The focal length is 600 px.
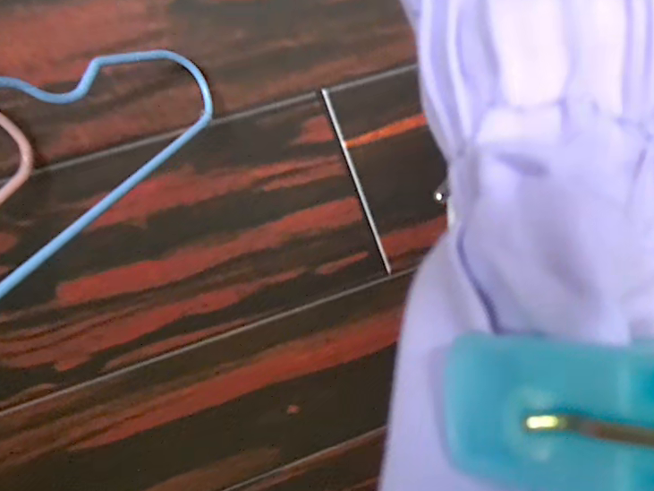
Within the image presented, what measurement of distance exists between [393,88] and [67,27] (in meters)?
0.140

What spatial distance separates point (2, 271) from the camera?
37.9cm

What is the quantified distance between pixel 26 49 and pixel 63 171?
0.051 m

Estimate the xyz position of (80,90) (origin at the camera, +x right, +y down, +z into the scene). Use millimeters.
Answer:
(-101, -63, 346)

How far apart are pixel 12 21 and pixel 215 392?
0.656ft

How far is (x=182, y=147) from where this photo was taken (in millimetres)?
358

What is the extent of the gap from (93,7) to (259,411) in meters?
0.225

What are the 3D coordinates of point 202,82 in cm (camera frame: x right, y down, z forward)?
(-5.2, -7.1, 34.5)

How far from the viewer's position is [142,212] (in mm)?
371

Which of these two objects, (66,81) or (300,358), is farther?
(300,358)

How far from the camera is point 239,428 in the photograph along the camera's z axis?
43.3 centimetres

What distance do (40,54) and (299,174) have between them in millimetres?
113

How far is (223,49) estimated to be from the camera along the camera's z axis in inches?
13.37

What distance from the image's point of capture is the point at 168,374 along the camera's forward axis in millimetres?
411

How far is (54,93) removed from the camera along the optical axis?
34.6 cm

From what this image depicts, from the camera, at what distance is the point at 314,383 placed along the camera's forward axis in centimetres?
42.4

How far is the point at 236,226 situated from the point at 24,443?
17.2cm

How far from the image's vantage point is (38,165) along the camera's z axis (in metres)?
0.359

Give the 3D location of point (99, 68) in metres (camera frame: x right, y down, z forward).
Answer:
(-0.092, -0.072, 0.343)
